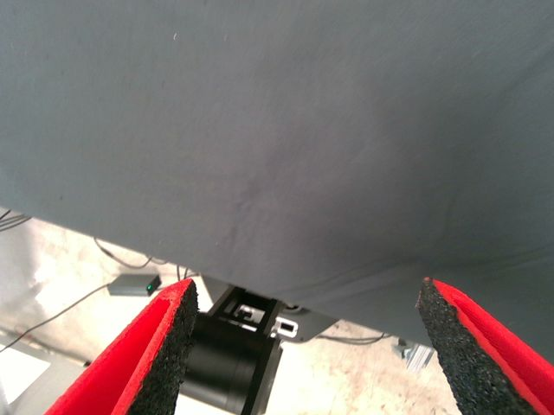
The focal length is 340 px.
### Which is further off, point (507, 135) or point (29, 194)?
point (29, 194)

### Does the gap between the lens and point (289, 182) exceed 5.9 in? (yes/no)
yes

### Distance of point (324, 309) from the lens?
roughly 8.9 in

### I want to know how far point (278, 30) is from the camera.
roughly 6.3 in

### How far does the camera sit from point (315, 186)?
roughly 7.5 in

### what depth is point (186, 92) at
roughly 7.3 in

